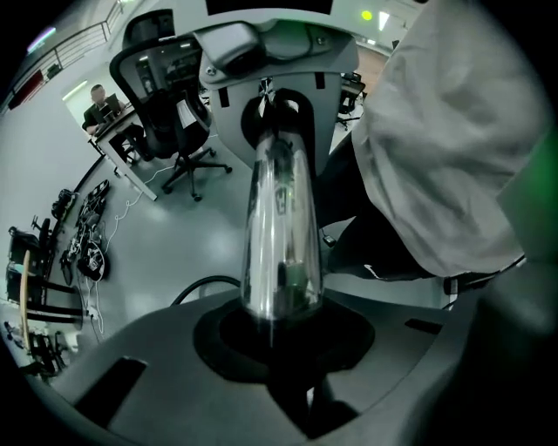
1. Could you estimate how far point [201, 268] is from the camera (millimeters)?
783 mm
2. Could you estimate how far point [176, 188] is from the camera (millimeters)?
1056 mm
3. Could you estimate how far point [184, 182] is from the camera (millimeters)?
1092 mm
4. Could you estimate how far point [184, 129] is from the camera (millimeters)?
583 mm
